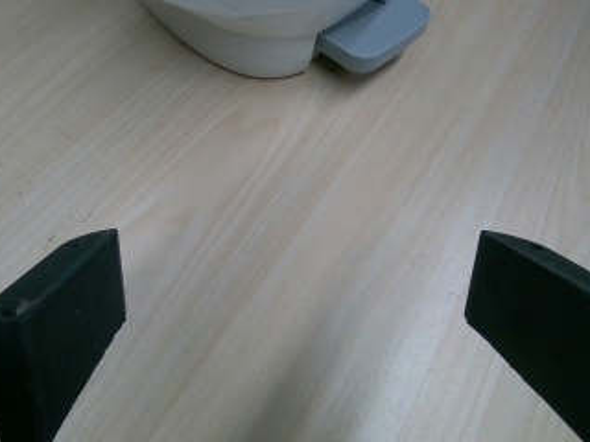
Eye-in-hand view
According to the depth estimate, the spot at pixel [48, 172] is 0.200 m from the camera.
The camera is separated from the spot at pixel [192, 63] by 0.246 m.
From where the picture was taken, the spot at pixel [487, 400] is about 0.177 m away.
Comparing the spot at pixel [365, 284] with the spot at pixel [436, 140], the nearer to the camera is the spot at pixel [365, 284].
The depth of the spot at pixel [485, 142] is 0.242 m.
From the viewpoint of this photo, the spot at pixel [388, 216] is 0.213 m away.
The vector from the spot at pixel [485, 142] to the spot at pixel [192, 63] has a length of 0.183 m.
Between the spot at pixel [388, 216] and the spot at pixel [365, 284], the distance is 0.040 m.
